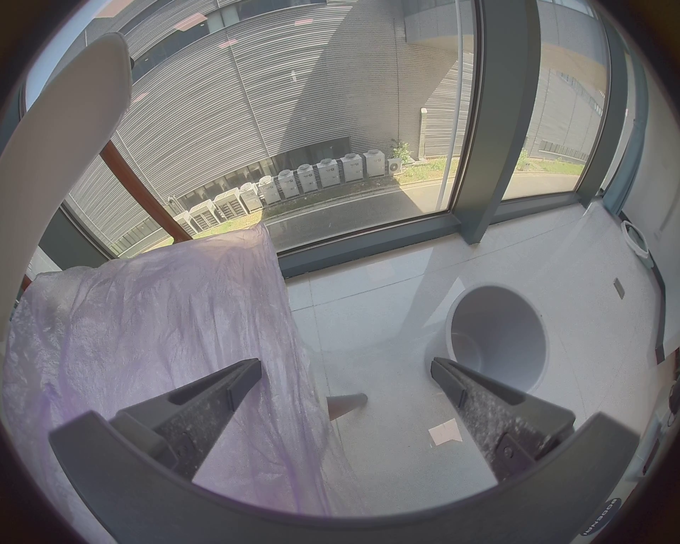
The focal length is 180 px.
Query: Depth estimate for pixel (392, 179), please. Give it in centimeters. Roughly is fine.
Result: Depth: 54 cm.
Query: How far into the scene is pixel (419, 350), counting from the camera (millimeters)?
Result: It's 461 mm away.
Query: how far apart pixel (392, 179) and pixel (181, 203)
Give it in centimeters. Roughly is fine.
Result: Roughly 67 cm in a straight line.
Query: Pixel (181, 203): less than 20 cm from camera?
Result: no
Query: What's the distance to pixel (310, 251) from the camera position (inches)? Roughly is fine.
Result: 26 in from the camera.
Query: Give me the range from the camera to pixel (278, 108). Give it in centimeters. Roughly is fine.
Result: Looks like 33 cm.
